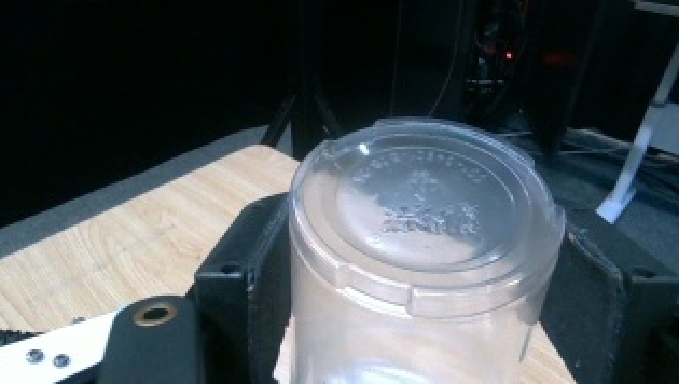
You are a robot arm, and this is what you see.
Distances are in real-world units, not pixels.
The spot at pixel x=48, y=42 lies at a distance from the spot at pixel x=5, y=359 of about 117.0 centimetres.
Of the spot at pixel x=143, y=61 and the spot at pixel x=48, y=42, nearest the camera position is the spot at pixel x=48, y=42.
Along the optical axis, the spot at pixel x=537, y=14 is offset behind the spot at pixel x=182, y=212 by 130.5 centimetres.
